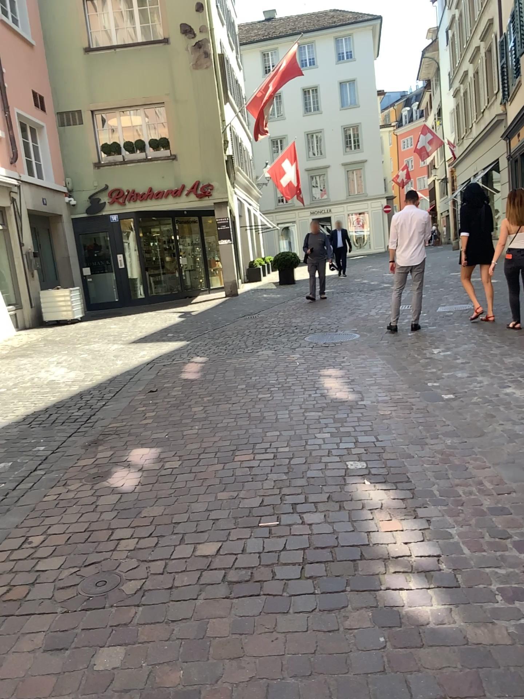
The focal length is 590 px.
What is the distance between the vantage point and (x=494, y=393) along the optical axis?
453 cm

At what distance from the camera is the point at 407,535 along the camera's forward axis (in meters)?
2.49

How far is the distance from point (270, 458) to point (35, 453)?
1.75m

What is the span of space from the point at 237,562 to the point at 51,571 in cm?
81

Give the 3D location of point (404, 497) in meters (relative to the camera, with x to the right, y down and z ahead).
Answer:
(0.69, 0.73, 2.86)

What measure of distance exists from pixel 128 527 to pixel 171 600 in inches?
28.6

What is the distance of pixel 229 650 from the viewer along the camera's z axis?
1.88 m

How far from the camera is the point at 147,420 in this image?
4613mm

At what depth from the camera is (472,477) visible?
3.05 meters

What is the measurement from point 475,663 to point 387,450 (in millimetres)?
1818

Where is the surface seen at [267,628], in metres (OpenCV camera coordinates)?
(0.01, 0.94, 1.96)

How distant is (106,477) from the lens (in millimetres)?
3512

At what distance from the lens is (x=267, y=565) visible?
92.5 inches

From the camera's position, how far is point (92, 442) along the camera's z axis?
4223mm

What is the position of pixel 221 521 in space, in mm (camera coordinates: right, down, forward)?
(-200, 827, 2779)

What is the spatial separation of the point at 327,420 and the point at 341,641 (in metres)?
2.36

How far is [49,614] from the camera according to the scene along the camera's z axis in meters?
2.19
